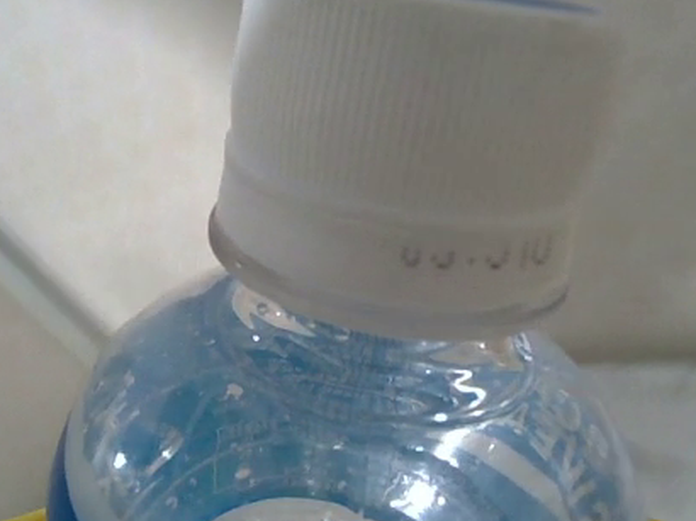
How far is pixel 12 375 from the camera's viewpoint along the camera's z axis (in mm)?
820

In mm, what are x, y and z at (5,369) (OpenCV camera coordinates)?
(-429, 136, 814)

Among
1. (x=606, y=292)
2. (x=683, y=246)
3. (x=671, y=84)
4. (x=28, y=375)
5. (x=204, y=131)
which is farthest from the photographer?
(x=28, y=375)

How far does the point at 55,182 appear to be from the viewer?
2.190ft

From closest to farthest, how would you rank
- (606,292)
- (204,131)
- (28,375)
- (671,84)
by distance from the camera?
1. (671,84)
2. (606,292)
3. (204,131)
4. (28,375)

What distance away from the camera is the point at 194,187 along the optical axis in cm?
58.5

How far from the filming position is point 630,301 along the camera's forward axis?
0.491 metres

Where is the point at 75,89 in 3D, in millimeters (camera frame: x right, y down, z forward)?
(-227, -142, 549)

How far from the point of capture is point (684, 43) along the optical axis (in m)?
0.350

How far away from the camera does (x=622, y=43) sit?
14.19 inches

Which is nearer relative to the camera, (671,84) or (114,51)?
(671,84)

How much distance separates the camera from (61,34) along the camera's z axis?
50.8 centimetres

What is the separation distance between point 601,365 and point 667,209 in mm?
156

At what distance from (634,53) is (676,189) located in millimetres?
96

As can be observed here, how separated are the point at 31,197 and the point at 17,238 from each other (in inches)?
4.46

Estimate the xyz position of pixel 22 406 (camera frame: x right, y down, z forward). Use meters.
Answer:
(-0.413, 0.185, 0.823)

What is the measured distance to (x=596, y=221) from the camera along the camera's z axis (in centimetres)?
45.1

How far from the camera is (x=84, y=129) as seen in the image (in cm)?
58.5

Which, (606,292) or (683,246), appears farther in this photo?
(606,292)

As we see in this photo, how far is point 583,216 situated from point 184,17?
30.1 centimetres

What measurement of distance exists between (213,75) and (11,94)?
232mm

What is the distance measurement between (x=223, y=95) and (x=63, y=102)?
0.172m
